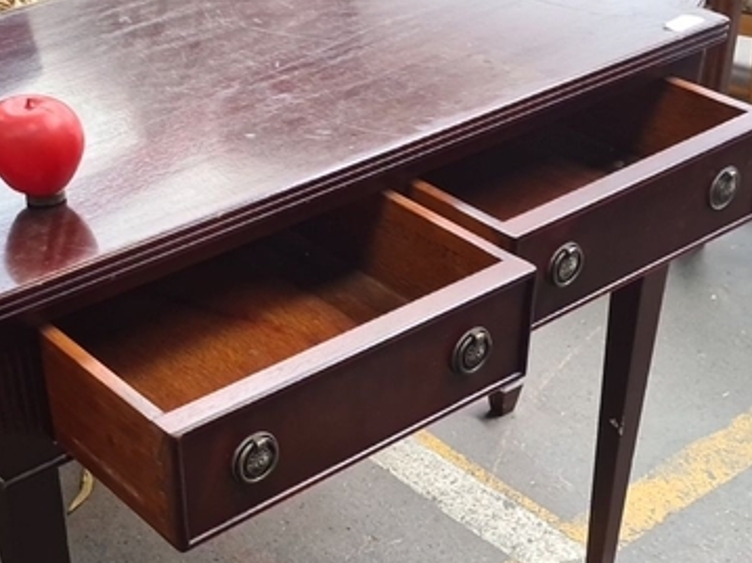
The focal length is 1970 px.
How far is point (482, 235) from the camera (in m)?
1.65
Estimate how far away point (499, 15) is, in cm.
191.6
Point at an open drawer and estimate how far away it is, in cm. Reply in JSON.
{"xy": [285, 363], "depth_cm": 149.2}
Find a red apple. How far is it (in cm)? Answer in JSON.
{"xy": [34, 145], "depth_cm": 150.5}
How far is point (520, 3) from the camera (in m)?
1.94
